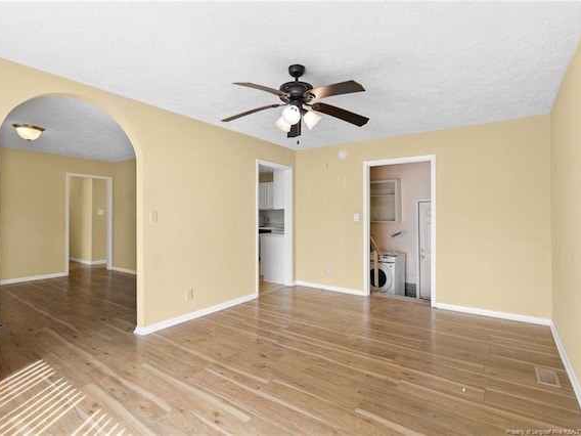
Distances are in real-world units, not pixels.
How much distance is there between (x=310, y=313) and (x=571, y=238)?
2.68 meters

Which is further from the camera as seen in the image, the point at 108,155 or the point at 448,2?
the point at 108,155

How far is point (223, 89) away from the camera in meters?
2.86

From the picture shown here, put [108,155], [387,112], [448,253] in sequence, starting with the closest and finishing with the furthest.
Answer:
[387,112], [448,253], [108,155]

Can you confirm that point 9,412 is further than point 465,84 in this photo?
No

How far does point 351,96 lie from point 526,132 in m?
2.25

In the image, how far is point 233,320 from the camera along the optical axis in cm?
367

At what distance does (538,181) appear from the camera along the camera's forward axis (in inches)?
140

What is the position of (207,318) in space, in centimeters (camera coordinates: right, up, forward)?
(-101, -122, 373)

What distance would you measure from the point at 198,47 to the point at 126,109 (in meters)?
1.36

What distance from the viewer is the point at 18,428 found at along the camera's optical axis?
1.81 m

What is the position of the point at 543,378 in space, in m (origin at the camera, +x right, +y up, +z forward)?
(1.95, -1.23, 2.39)

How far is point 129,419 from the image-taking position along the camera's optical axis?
1898 mm

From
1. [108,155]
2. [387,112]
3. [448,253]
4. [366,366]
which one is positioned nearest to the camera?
[366,366]

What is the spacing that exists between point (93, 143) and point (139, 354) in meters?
3.91

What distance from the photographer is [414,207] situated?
5.76 m

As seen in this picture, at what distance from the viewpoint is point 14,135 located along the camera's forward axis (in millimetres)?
4743

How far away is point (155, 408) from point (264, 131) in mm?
3356

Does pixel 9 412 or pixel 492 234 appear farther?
pixel 492 234

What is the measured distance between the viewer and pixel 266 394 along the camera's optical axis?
7.13ft

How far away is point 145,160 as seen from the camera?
3.24 meters

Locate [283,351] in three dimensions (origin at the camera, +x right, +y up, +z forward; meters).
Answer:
(-0.06, -1.23, 2.85)

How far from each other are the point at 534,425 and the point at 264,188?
4.81 metres
